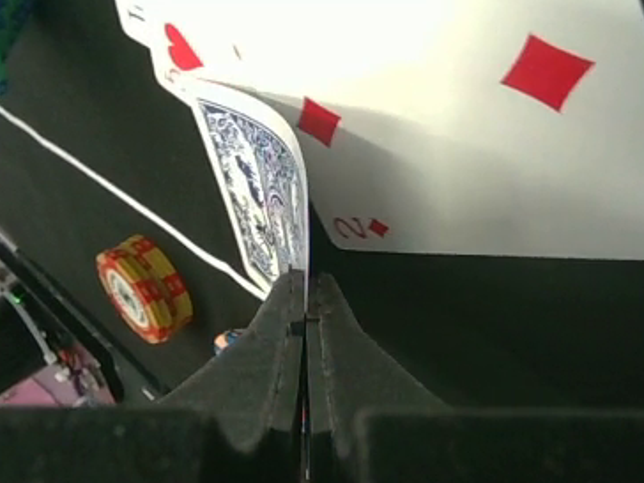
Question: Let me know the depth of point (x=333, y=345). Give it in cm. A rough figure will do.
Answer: 10cm

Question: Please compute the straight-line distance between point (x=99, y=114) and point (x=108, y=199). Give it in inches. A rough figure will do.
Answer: 2in

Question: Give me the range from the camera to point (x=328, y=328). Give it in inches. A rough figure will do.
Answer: 4in

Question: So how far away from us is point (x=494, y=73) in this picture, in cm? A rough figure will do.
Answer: 11cm

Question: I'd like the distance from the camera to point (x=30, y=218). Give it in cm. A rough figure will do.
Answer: 39cm

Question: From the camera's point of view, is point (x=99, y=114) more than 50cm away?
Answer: No

